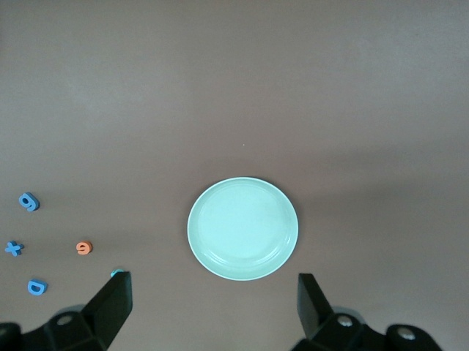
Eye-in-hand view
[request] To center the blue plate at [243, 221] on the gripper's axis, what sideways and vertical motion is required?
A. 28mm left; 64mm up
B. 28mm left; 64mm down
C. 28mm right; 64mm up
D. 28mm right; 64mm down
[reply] D
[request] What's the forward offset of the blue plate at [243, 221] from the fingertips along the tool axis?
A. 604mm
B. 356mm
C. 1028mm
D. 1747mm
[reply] B
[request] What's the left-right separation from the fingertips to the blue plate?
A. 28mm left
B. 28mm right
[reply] B
